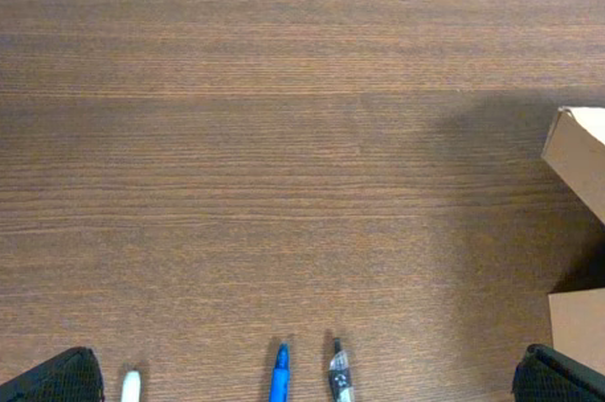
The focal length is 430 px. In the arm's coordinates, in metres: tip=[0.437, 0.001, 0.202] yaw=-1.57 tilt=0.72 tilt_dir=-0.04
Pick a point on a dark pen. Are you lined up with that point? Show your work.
Dark pen: at (338, 368)
Where the gripper would land if it went straight down: (303, 345)
Offset right in the picture ≈ 0.024 m
Offset up in the picture ≈ -0.015 m
Picture right, in the arm's axes = (cos(yaw), sin(yaw)) = (cos(-1.57), sin(-1.57)) = (0.001, -1.000)
Picture up, in the arm's axes = (-sin(yaw), cos(yaw)) = (1.000, 0.001)
Move = offset right × picture right + offset up × picture up = 0.024 × (0.001, -1.000) + (-0.015) × (1.000, 0.001) = (-0.015, -0.024) m
Goal = tip + move = (0.437, 0.001) + (-0.015, -0.024) = (0.422, -0.023) m
Length of the move = √((-0.015)² + (-0.024)²) = 0.028 m
Lined up (within 0.02 m)? 0.028 ≥ 0.02, so no
